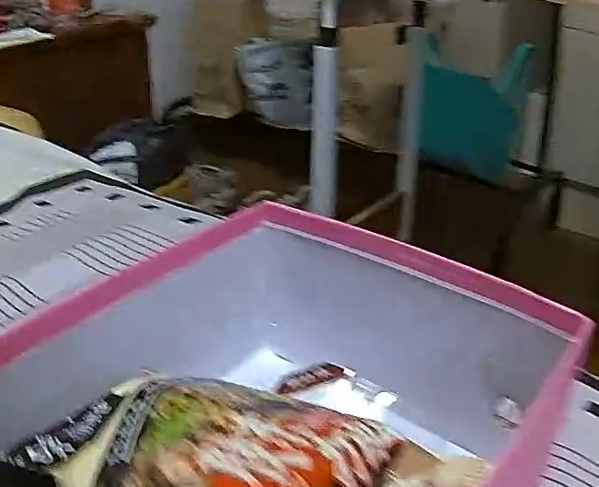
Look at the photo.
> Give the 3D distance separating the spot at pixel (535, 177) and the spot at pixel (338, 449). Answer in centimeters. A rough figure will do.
approximately 149cm
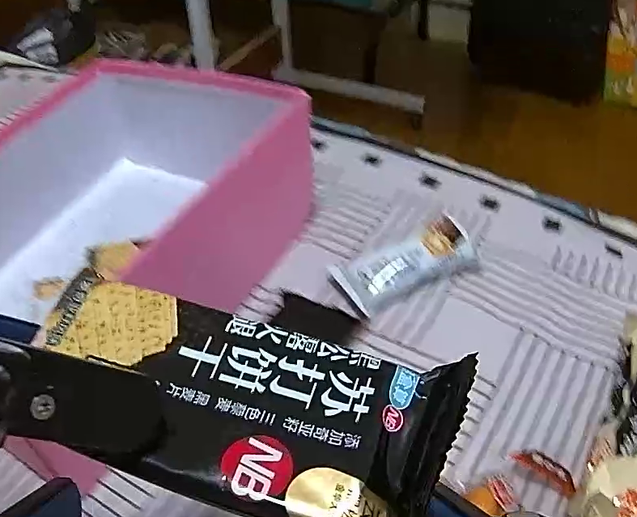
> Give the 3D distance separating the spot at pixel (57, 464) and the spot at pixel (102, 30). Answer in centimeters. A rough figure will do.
approximately 178cm
